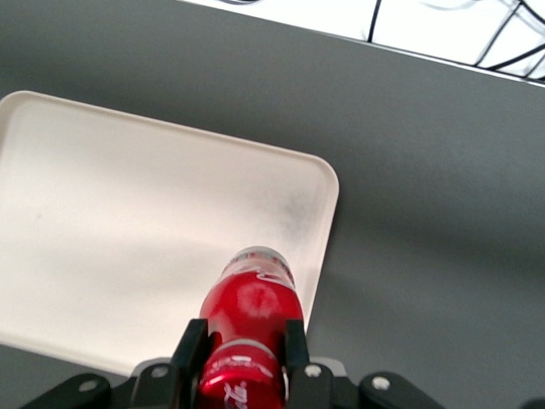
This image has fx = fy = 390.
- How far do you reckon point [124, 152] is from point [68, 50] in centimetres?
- The distance from point [124, 152] to point [68, 50] is 13.0 cm.
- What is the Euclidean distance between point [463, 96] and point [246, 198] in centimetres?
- distance from point [463, 96] to point [246, 198] is roughly 25.8 cm
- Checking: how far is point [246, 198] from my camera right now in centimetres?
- Point [246, 198] lies at roughly 41.3 cm from the camera.
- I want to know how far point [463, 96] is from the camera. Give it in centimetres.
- The distance from the camera to point [463, 96] comes out to 42.0 cm.
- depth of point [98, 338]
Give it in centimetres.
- Point [98, 338] appears at a camera distance of 40.5 cm.
